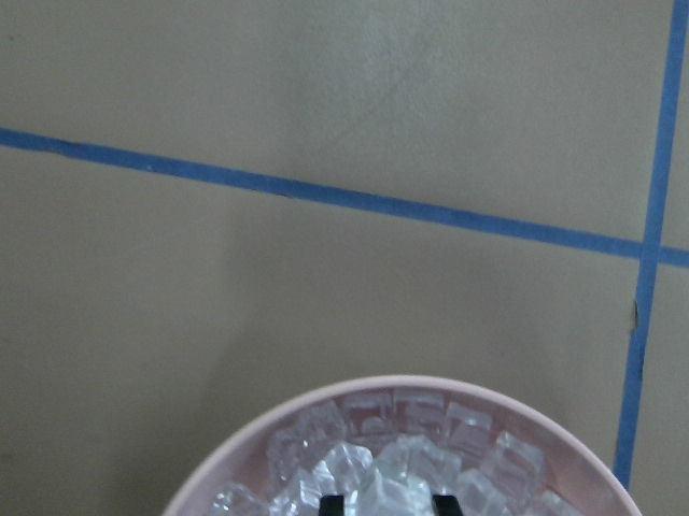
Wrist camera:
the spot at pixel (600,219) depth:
28.9cm.
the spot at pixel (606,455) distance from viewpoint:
27.9cm.
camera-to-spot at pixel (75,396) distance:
27.4cm.
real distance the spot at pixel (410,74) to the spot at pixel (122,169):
17.6cm.
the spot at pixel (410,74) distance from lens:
29.3cm.
